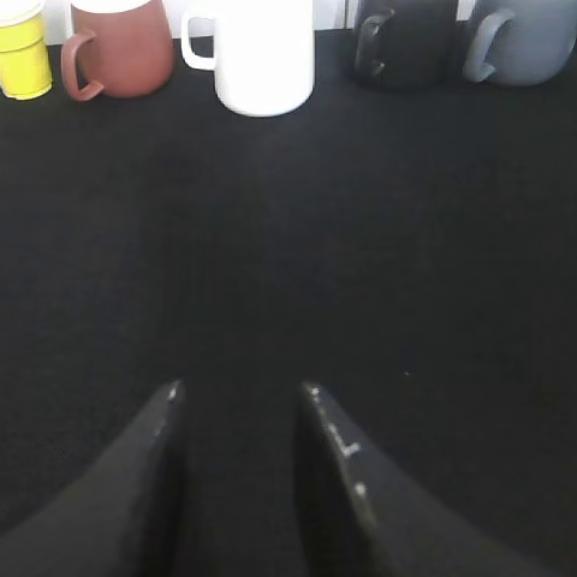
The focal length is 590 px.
> What's the approach distance from the fingertips to the white cup? Round it.
42 cm
> Determine, in the wrist camera frame, whether the TCP must shift up or down to point straight at the white cup.
up
